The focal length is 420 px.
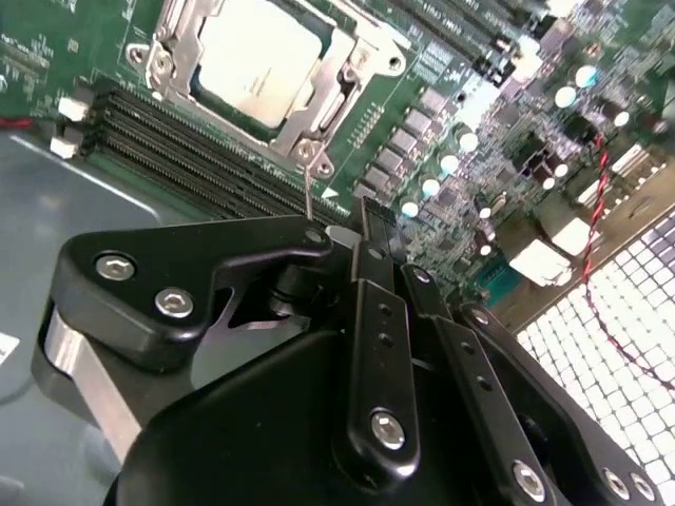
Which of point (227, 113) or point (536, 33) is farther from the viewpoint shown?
point (227, 113)

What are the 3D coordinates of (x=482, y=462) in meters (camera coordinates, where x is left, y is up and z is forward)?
(-0.024, -0.034, 0.067)

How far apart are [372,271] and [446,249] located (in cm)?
11.8

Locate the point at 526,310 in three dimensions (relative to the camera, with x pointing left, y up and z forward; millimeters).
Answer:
(-92, -29, 201)

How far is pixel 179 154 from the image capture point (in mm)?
200

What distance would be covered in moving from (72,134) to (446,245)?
183 millimetres

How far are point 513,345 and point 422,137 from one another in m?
0.11

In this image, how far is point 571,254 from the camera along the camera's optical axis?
0.607 ft

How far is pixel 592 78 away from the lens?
0.528 feet

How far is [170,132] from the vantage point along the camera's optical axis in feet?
0.64

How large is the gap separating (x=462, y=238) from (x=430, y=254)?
18 millimetres

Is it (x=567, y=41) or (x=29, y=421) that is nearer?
(x=29, y=421)

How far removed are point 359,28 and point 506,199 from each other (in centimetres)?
10.4

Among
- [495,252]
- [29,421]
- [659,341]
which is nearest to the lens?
[29,421]

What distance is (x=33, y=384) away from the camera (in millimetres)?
129

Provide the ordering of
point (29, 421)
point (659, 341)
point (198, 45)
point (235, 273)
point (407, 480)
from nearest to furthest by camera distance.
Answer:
point (407, 480) → point (235, 273) → point (29, 421) → point (659, 341) → point (198, 45)

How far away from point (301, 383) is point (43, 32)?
194mm

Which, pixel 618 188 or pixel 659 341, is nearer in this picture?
pixel 659 341

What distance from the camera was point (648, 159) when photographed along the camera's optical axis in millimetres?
171

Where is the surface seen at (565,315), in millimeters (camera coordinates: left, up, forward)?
(-100, -28, 181)

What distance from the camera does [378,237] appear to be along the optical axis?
0.14 metres

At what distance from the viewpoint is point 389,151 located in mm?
185

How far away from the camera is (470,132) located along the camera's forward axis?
0.584ft
